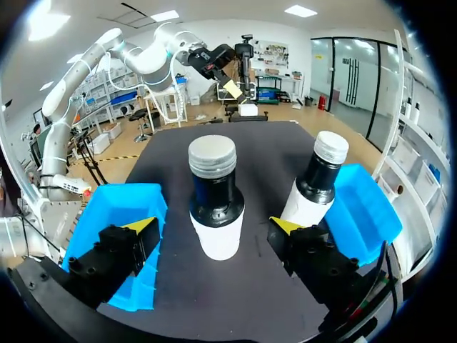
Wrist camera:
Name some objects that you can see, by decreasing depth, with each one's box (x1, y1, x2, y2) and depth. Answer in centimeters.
1. white box: [190, 96, 200, 106], 367.9 cm
2. red fire extinguisher: [318, 95, 326, 110], 312.9 cm
3. white box: [104, 122, 122, 139], 253.7 cm
4. white box: [238, 104, 258, 116], 234.6 cm
5. black stool: [129, 109, 152, 142], 212.6 cm
6. white box: [89, 134, 110, 154], 203.3 cm
7. black and white bottle: [281, 131, 348, 227], 15.0 cm
8. black and white bottle: [189, 135, 244, 261], 13.6 cm

